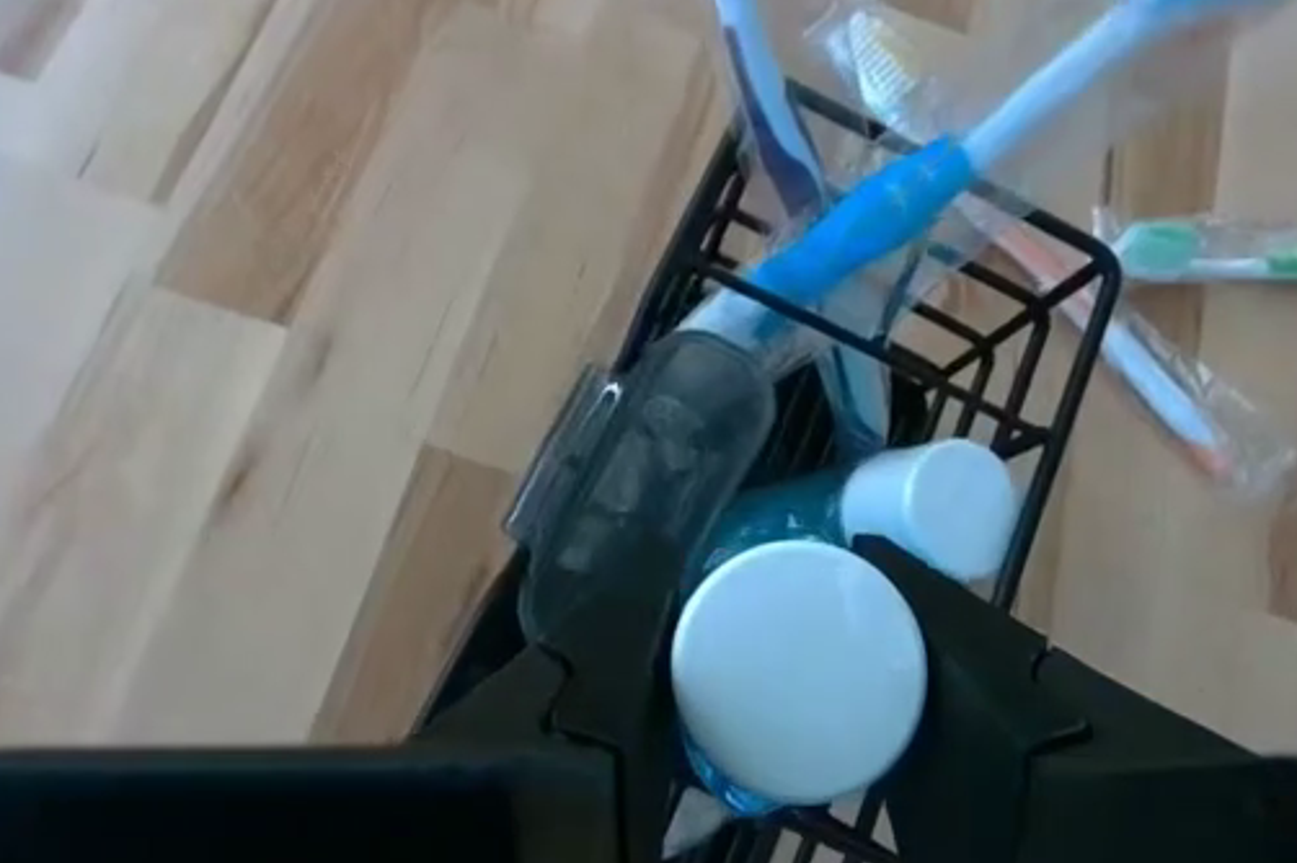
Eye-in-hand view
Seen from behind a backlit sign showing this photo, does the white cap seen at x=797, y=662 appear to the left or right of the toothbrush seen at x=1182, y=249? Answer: Right
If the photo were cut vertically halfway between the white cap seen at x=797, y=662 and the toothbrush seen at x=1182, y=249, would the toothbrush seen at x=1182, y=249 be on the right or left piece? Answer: Right
